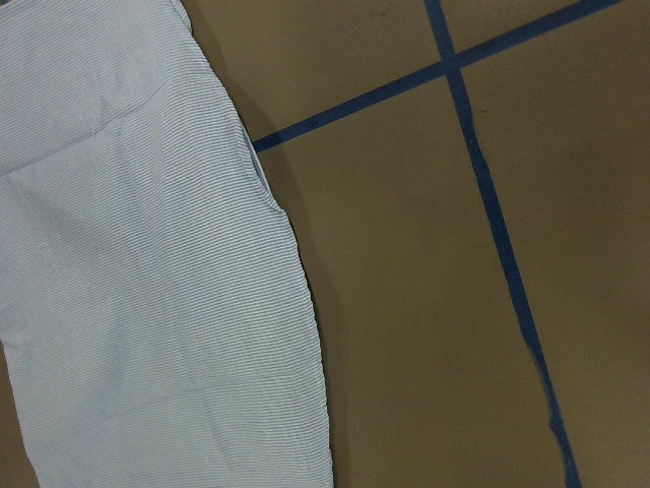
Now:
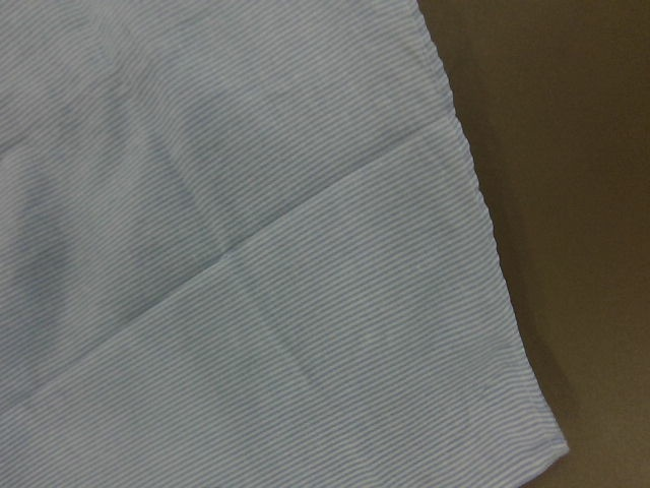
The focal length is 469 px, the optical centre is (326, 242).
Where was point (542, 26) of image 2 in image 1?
[382, 333]
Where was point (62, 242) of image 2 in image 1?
[124, 356]
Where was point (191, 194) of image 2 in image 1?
[184, 357]
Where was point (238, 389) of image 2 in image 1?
[189, 457]
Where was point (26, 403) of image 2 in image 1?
[100, 421]
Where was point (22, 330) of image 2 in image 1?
[102, 389]
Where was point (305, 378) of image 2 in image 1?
[219, 466]
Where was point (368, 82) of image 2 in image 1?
[277, 335]
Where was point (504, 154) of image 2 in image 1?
[343, 395]
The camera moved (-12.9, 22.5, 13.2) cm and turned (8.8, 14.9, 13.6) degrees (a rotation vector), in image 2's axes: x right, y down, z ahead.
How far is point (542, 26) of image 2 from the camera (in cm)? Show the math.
In image 1: (382, 333)
Lens distortion: small
Without the rotation = (382, 333) rotated by (-8.8, -14.9, -13.6) degrees = (290, 408)
Parallax in y = 408 − 26 = 382 px
Pixels from centre = 408 − 242 = 166 px
Depth = (focal length × move down − pixels from centre × move ahead) ÷ parallax = (469 × 22.5 − 166 × 13.2) ÷ 382 = (10552.5 − 2191.2) ÷ 382 = 8361.3 ÷ 382 = 21.9 cm
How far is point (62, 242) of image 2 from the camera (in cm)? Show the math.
In image 1: (124, 356)
Lens distortion: small
Without the rotation = (124, 356) rotated by (-8.8, -14.9, -13.6) degrees = (-10, 535)
Parallax in y = 535 − 242 = 293 px
Pixels from centre = 535 − 242 = 293 px
Depth = (focal length × move down − pixels from centre × move ahead) ÷ parallax = (469 × 22.5 − 293 × 13.2) ÷ 293 = (10552.5 − 3867.6) ÷ 293 = 6684.9 ÷ 293 = 22.8 cm
